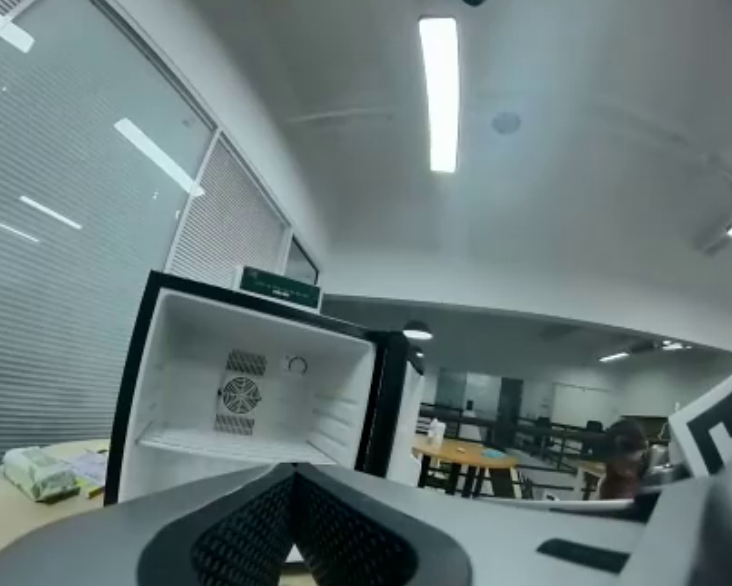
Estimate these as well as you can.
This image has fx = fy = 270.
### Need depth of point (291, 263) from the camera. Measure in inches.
That's 101.0 in.

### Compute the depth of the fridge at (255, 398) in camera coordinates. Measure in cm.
54.2 cm.

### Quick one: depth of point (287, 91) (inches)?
Close to 85.1 in.

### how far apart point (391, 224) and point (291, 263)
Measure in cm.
They're about 138.0 cm apart.

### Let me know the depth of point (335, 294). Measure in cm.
The camera is 323.5 cm from point (335, 294).

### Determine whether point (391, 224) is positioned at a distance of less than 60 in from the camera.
no

